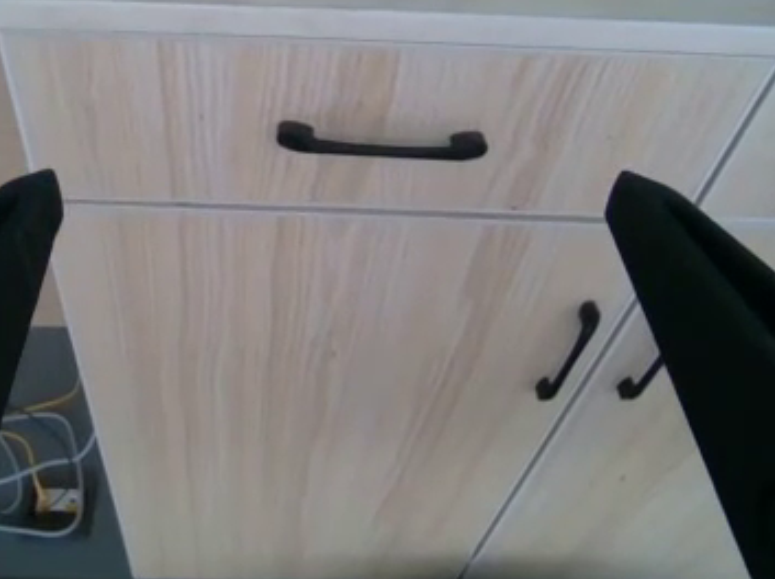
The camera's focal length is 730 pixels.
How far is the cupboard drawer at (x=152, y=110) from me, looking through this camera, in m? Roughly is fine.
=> Depth: 0.44 metres.
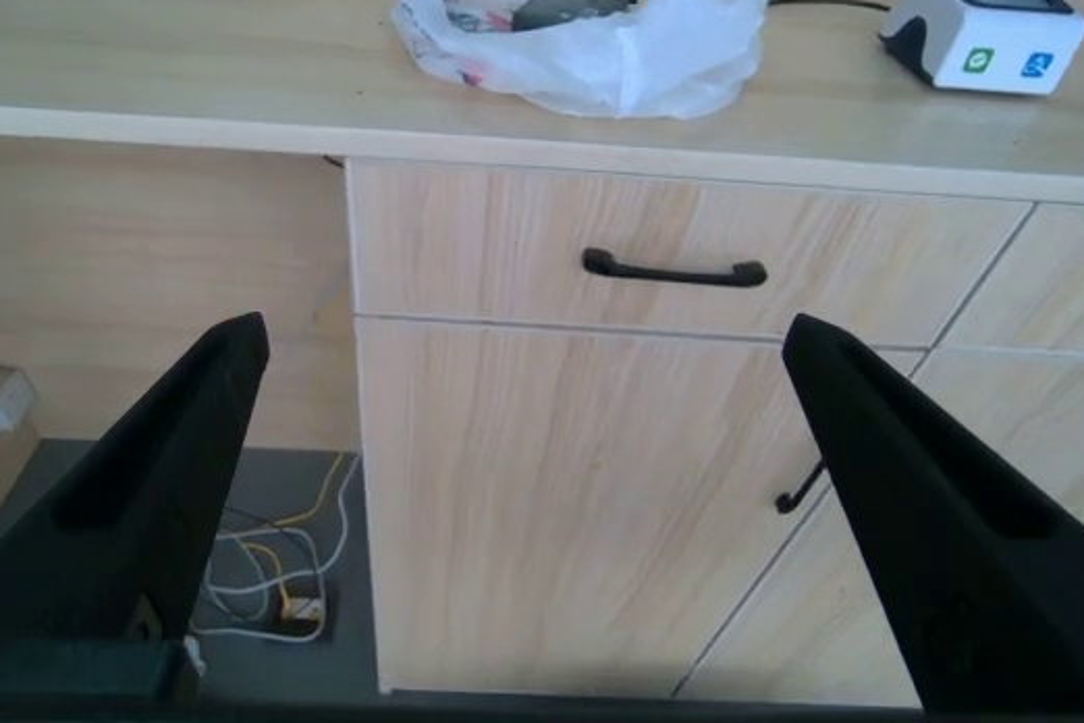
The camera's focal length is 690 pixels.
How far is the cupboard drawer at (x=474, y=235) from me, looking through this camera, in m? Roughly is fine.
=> Depth: 0.47 metres.
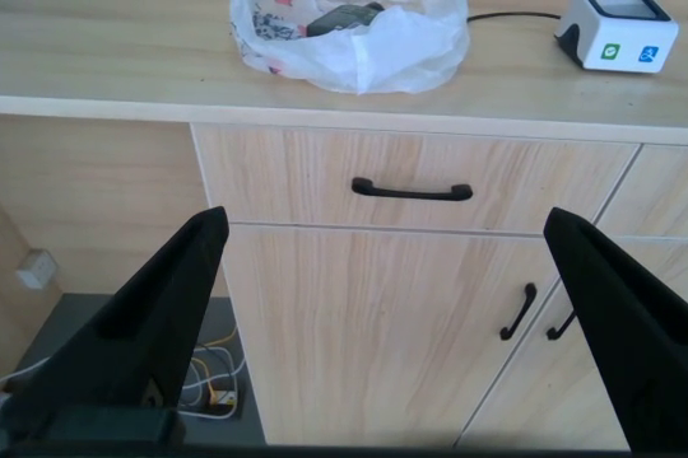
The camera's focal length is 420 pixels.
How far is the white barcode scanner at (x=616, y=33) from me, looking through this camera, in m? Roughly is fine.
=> Depth: 0.48 metres.
